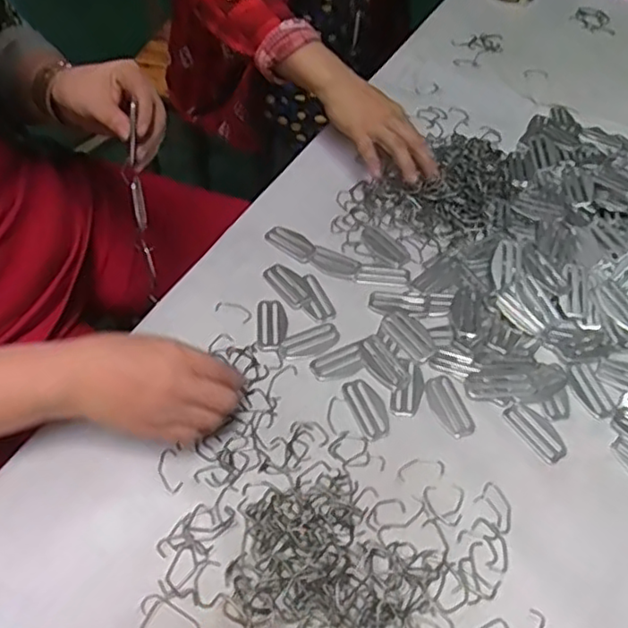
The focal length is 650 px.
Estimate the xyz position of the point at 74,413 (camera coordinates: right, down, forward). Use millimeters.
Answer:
(-176, 73, 476)

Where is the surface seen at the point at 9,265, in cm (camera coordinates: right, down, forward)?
(-29.4, -4.7, 62.4)

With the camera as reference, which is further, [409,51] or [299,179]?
[409,51]

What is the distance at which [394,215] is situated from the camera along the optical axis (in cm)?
72.1

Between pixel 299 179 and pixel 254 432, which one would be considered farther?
pixel 299 179

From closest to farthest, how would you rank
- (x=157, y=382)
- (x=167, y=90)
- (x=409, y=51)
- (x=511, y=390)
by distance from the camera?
1. (x=157, y=382)
2. (x=511, y=390)
3. (x=409, y=51)
4. (x=167, y=90)

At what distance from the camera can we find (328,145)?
79.7 centimetres

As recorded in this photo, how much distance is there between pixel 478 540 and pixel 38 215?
20.57 inches

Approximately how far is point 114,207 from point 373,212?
338 millimetres

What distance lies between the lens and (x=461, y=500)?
0.52m

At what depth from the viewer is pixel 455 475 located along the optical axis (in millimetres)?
528

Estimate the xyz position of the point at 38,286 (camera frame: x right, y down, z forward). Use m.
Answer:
(-0.278, -0.028, 0.652)

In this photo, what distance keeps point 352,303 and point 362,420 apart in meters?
0.13

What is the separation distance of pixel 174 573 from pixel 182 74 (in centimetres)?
89.1

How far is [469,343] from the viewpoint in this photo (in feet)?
1.99

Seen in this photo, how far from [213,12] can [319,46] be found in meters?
0.13

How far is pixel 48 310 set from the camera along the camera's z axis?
0.68 m

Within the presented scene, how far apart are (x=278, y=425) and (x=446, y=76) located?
2.025ft

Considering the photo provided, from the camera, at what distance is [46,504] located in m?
0.51

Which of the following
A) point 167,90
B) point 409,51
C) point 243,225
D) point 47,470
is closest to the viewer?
point 47,470

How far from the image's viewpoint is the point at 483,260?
26.65 inches

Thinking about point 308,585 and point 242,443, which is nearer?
point 308,585

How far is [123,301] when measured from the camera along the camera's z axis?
819mm
